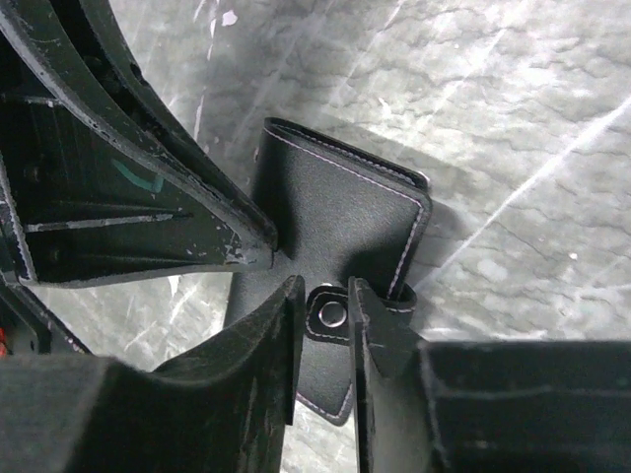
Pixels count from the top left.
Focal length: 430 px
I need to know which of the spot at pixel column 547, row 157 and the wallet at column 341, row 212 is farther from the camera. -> The wallet at column 341, row 212
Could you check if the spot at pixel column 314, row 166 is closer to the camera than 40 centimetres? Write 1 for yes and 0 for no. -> 1
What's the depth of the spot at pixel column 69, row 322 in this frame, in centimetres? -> 34.9 centimetres
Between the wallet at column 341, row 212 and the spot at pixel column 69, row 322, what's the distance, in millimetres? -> 292 millimetres
